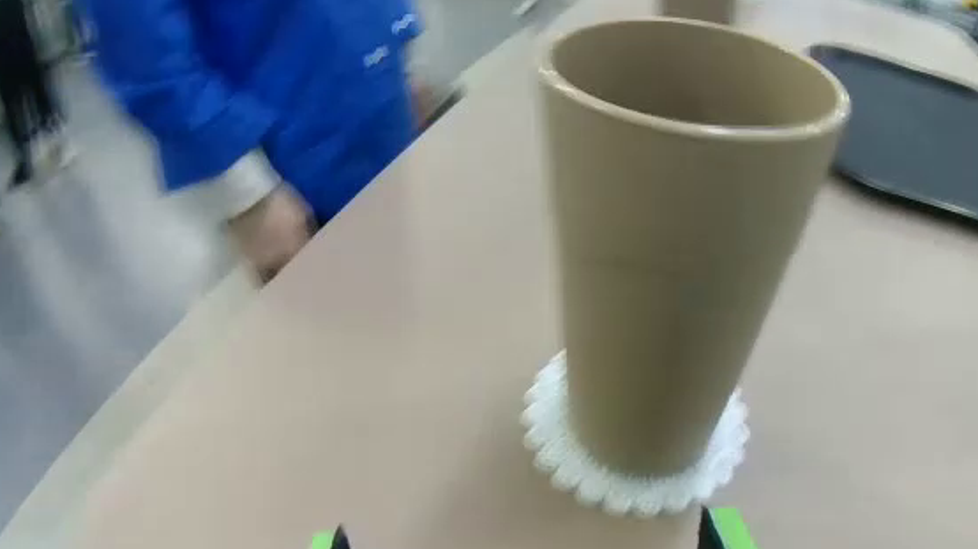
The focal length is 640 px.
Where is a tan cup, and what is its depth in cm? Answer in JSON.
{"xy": [692, 133], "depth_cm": 13.3}
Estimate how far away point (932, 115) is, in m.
0.532
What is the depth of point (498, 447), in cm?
26.6
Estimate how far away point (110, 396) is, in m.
1.402
